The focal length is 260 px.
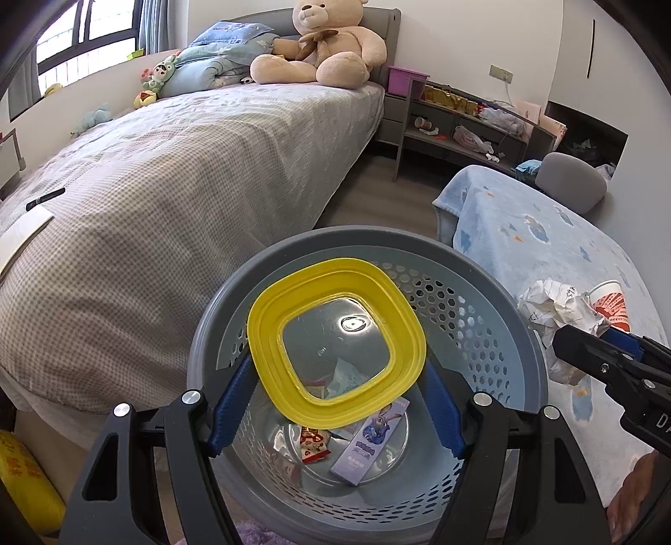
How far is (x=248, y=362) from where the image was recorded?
9.8cm

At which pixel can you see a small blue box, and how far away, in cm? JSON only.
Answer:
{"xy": [369, 440], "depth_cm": 30.8}

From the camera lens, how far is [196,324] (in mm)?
361

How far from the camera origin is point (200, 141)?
1.005 feet

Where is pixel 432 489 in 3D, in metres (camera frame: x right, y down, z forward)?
(0.081, 0.171, 0.156)

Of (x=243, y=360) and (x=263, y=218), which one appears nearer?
(x=243, y=360)

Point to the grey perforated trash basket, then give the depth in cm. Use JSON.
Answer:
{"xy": [482, 294], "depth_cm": 21.5}

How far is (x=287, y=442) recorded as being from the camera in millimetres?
318

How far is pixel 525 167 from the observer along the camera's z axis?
809mm

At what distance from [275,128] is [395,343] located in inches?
19.43

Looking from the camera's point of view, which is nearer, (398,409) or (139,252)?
(139,252)

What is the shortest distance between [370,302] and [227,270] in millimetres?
356

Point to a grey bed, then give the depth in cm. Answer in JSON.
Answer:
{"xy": [168, 189], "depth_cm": 26.1}

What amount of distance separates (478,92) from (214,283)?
1.94 metres

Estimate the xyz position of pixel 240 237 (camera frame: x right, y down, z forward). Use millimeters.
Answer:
(-173, -88, 438)

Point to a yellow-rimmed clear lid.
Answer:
(336, 348)

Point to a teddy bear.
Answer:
(323,42)

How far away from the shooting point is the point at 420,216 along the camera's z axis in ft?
3.66

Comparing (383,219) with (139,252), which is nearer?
(139,252)

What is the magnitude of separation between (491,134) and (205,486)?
5.766ft

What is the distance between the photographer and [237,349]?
196mm

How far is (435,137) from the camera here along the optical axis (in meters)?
1.12
